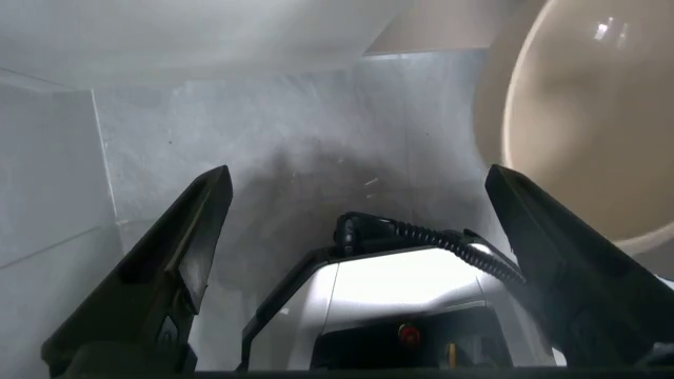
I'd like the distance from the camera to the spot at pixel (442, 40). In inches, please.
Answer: 18.7 inches
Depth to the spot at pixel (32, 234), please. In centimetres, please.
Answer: 39.8 centimetres
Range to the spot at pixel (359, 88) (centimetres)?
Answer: 60.1 centimetres
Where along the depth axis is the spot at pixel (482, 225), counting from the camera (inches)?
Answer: 27.6 inches
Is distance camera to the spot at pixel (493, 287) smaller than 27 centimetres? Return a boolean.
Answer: false
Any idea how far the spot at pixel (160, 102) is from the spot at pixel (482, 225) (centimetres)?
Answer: 64.0 centimetres
